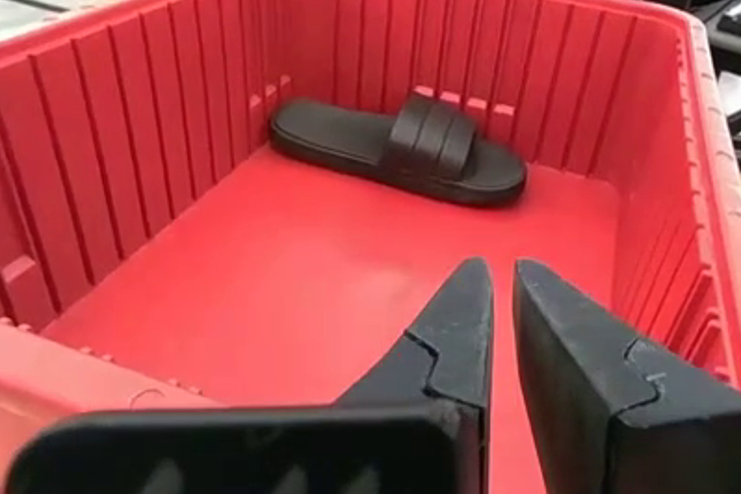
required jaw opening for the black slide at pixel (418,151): 0.105 m
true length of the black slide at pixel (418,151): 0.275 m
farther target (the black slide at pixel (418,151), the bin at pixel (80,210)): the black slide
